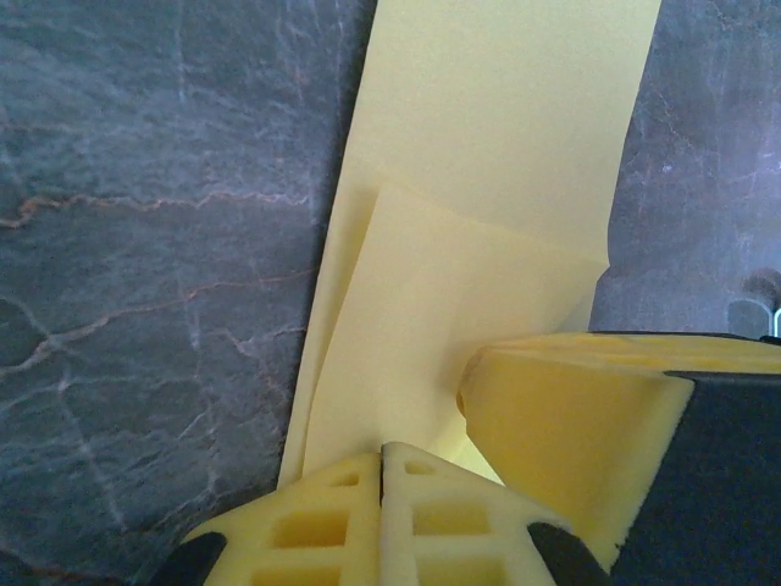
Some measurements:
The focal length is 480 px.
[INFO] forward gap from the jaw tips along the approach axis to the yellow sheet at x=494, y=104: 4.0 centimeters.
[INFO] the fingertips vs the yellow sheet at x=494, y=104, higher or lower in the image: Lower.
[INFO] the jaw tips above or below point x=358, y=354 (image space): Below.
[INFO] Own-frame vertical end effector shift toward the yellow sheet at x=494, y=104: Up.
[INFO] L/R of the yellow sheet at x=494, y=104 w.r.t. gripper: Right.
